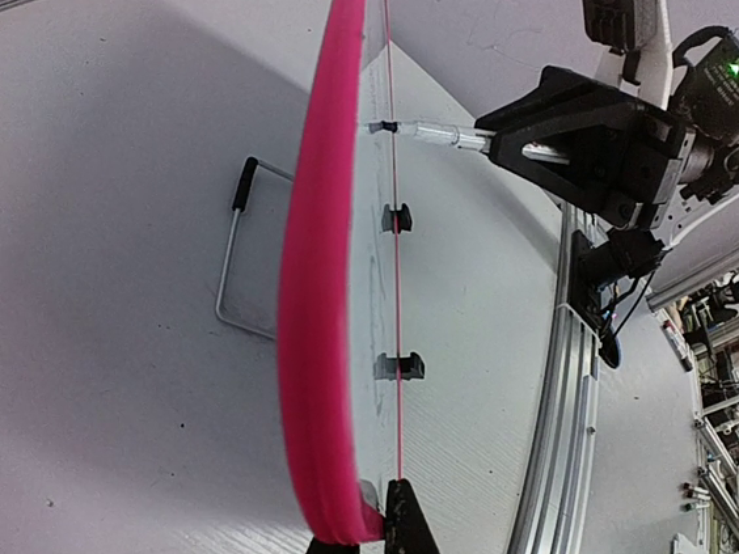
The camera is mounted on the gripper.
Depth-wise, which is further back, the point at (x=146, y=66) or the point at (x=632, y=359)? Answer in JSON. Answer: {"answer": "point at (x=632, y=359)"}
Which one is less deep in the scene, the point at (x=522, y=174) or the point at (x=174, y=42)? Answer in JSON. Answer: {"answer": "point at (x=522, y=174)"}
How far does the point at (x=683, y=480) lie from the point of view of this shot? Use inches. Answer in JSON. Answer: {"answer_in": 23.6}
